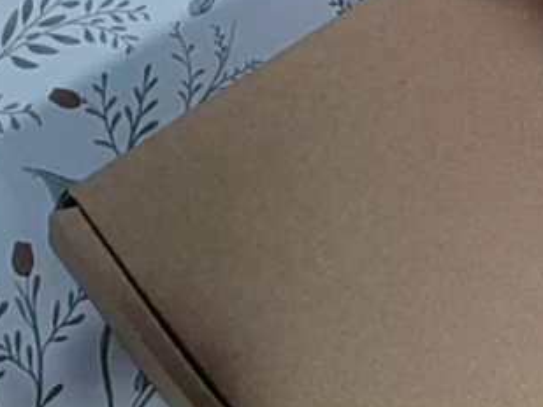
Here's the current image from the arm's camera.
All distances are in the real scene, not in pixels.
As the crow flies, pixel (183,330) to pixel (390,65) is 9 cm.
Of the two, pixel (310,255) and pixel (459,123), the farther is pixel (459,123).
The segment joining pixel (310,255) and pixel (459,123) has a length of 6 cm.
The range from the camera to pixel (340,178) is 14 cm.
